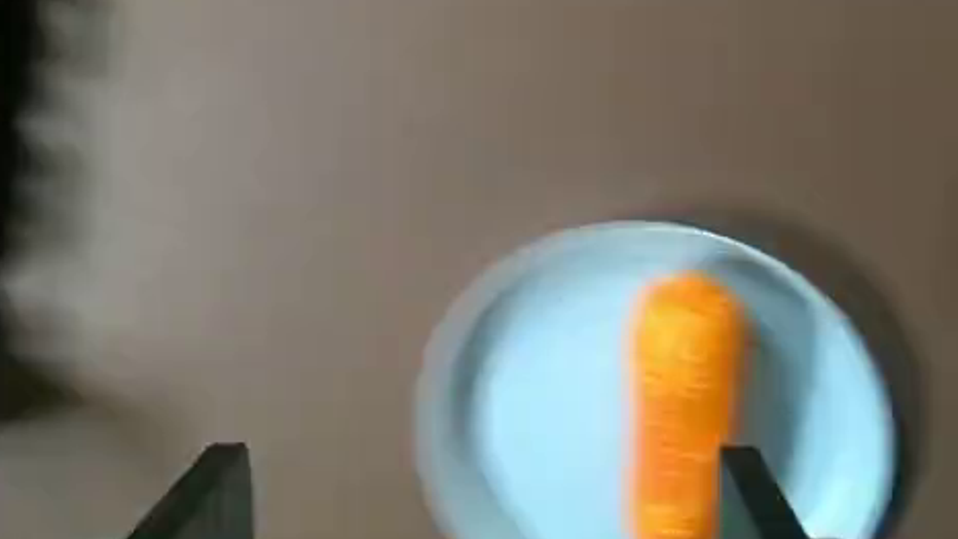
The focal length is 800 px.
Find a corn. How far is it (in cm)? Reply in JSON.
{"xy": [679, 422], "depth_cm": 29.2}
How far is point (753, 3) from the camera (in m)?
0.303
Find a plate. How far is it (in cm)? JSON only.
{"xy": [510, 418], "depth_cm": 34.3}
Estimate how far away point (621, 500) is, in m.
0.341
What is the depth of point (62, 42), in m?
0.350
